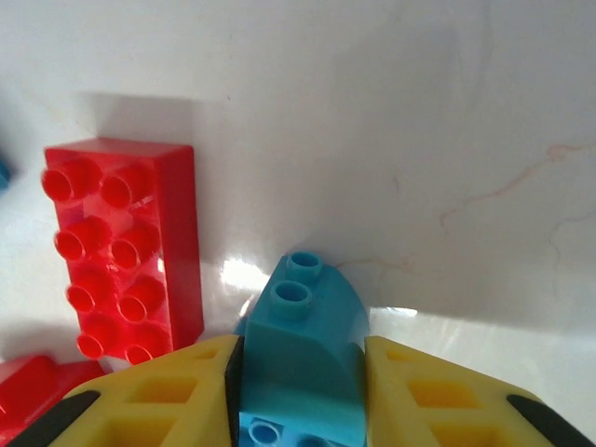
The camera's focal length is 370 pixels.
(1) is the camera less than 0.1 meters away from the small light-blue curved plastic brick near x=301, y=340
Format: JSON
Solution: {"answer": true}
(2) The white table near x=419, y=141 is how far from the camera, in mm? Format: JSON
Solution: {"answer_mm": 89}
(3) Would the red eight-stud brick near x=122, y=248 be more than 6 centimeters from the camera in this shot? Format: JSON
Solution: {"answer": true}
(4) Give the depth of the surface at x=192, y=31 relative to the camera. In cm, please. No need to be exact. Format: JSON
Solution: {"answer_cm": 9}
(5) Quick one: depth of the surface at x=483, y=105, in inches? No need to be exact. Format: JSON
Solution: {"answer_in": 3}
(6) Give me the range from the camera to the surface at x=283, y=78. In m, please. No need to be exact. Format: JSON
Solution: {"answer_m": 0.09}
